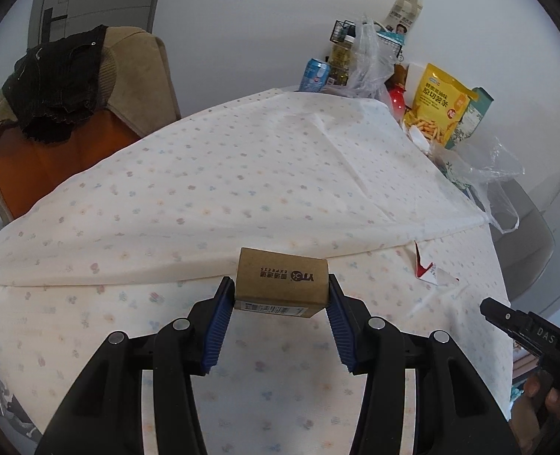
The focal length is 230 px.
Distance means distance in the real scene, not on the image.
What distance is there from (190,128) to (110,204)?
0.553 feet

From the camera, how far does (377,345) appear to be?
0.066 m

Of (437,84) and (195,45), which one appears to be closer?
(437,84)

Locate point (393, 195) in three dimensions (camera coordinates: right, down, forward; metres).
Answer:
(0.178, -0.049, 0.323)

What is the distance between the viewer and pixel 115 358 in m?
0.052

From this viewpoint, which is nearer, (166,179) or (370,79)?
(166,179)

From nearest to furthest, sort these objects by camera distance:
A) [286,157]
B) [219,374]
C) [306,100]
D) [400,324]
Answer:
[219,374] < [400,324] < [286,157] < [306,100]

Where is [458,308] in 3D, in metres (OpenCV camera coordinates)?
(0.228, 0.105, 0.211)

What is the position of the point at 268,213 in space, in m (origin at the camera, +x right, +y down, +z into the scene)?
(-0.012, -0.014, 0.222)

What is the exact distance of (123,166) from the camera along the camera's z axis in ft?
0.661

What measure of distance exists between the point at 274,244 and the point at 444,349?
0.136 m

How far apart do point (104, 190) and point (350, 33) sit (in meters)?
0.812

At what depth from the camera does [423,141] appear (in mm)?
579

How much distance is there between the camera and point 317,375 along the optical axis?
0.138 metres

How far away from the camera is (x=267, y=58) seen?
86.6cm

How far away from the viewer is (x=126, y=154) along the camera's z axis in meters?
0.213

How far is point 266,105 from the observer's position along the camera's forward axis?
1.350 ft

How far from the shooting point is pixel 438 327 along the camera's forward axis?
188 mm

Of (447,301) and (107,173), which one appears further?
(447,301)

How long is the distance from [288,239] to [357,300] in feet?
0.304

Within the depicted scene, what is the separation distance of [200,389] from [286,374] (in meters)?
0.059

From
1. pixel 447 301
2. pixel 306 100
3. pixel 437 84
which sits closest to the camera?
pixel 447 301

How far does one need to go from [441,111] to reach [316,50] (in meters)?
0.587
